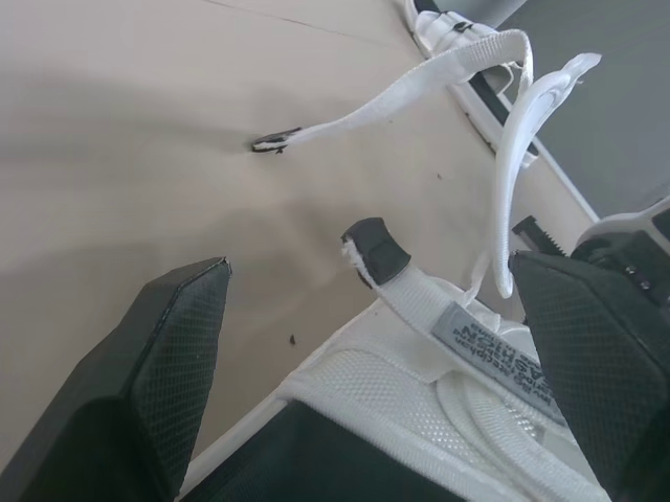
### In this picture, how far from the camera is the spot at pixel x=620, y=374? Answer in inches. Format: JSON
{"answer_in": 2.5}

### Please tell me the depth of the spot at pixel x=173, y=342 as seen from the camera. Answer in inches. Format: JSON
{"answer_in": 2.7}

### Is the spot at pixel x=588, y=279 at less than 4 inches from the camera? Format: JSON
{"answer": true}

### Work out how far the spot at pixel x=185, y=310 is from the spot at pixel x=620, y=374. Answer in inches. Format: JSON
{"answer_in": 2.9}

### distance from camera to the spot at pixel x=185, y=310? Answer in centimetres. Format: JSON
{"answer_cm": 7.4}

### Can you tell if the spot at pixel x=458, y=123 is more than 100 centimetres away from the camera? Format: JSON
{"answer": false}

